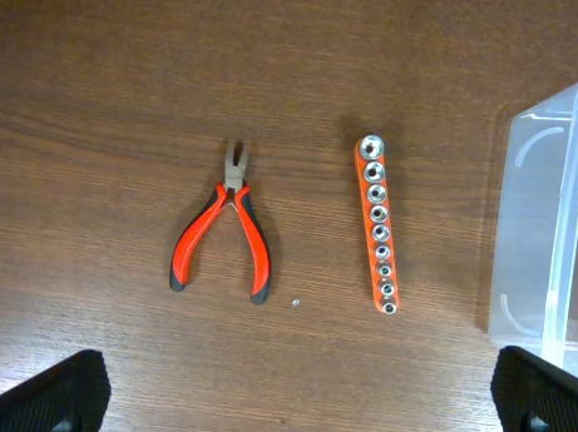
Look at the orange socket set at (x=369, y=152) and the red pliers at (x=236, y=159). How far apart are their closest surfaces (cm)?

6.5 centimeters

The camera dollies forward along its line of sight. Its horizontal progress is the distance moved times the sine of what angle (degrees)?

5 degrees

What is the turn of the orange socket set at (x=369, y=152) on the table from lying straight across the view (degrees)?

82 degrees

